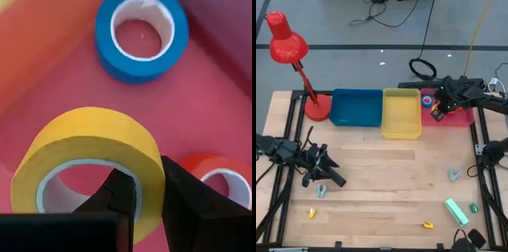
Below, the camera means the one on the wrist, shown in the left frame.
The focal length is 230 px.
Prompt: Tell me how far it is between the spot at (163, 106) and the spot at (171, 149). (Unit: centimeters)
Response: 3.4cm

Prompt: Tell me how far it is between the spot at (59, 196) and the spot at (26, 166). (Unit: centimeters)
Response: 3.2cm

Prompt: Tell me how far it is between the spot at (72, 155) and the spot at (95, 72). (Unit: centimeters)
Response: 10.7cm

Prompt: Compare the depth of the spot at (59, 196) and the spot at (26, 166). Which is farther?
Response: The spot at (59, 196)

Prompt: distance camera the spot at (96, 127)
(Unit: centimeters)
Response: 8.0cm

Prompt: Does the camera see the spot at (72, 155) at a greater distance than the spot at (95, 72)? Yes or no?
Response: No

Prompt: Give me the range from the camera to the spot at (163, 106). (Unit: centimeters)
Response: 17.5cm

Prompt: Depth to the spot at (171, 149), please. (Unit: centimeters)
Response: 17.5cm

